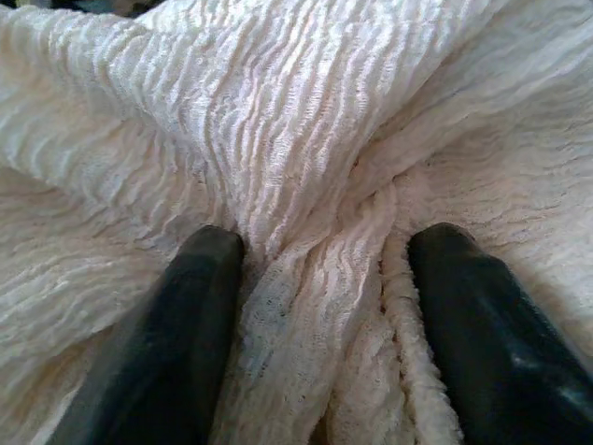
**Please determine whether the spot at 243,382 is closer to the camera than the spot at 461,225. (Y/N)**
Y

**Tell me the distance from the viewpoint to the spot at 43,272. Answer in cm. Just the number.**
7.9

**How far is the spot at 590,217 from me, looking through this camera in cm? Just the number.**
8.4

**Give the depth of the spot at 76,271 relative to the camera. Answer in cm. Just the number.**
8.1

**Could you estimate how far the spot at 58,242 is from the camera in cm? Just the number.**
8.6

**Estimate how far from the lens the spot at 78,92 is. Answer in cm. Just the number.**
8.5

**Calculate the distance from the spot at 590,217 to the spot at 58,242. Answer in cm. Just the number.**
11.9

